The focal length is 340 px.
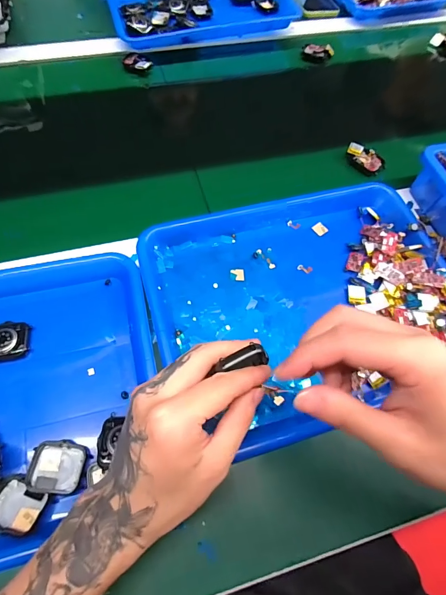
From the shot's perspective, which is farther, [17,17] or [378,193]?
[17,17]

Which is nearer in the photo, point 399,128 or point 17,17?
point 17,17

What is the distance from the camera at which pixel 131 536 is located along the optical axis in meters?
0.204

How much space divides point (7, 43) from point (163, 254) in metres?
0.512

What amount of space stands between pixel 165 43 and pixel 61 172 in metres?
0.768

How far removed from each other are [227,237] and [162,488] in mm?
280

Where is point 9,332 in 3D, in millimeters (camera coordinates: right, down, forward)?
(-208, 33, 324)

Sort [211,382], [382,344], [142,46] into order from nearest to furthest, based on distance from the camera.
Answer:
[382,344] < [211,382] < [142,46]

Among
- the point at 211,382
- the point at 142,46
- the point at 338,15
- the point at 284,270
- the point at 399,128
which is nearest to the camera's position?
the point at 211,382

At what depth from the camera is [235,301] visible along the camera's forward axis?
373mm

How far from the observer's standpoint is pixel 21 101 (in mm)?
594

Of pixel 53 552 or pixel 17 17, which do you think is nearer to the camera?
pixel 53 552

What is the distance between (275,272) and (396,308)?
5.25 inches

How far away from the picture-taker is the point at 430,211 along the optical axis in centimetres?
44.6

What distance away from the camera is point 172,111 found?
3.292ft

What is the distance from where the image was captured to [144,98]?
93.7cm

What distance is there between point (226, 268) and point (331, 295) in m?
0.121

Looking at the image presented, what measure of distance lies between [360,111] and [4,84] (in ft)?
3.971

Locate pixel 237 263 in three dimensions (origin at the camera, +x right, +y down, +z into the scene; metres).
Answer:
(0.016, -0.040, 0.394)

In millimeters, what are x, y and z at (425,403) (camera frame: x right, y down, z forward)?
(103, 54, 184)

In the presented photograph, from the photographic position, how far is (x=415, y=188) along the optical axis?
458 millimetres

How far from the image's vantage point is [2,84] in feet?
1.850

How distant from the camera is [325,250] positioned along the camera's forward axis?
16.45 inches
